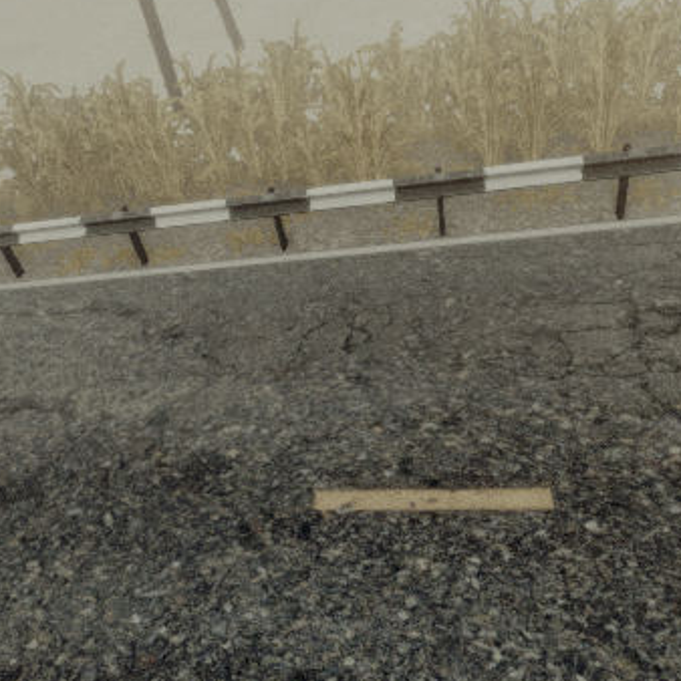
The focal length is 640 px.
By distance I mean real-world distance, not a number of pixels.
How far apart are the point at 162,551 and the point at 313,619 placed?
4.46 ft

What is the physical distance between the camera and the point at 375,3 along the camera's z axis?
60.8ft

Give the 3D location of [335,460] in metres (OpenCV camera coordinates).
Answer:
(-0.07, 0.99, 5.43)

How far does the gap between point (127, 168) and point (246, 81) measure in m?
2.60

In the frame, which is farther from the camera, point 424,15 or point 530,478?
point 424,15

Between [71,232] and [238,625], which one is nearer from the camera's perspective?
[238,625]

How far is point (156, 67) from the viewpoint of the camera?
18.0m

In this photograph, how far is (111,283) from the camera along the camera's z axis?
27.1ft

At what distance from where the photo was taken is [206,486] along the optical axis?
5.42m

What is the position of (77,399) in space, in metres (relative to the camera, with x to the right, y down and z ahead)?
(-2.75, 0.61, 6.50)

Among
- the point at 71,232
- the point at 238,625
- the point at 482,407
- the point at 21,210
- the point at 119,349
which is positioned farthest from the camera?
the point at 21,210

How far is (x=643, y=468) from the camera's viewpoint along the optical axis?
496cm

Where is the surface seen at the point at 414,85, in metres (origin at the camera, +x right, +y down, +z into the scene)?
(1.15, -4.15, 10.48)

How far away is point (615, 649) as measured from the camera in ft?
13.4

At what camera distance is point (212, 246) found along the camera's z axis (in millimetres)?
8780

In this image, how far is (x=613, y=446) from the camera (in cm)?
514

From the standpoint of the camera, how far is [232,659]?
14.2 feet

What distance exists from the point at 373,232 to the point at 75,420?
4.31 metres

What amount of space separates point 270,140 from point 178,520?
6074mm

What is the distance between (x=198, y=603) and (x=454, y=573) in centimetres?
184

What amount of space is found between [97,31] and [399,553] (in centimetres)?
2390

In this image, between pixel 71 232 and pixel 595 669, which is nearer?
pixel 595 669

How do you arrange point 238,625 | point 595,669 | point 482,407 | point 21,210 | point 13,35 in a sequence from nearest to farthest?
point 595,669, point 238,625, point 482,407, point 21,210, point 13,35
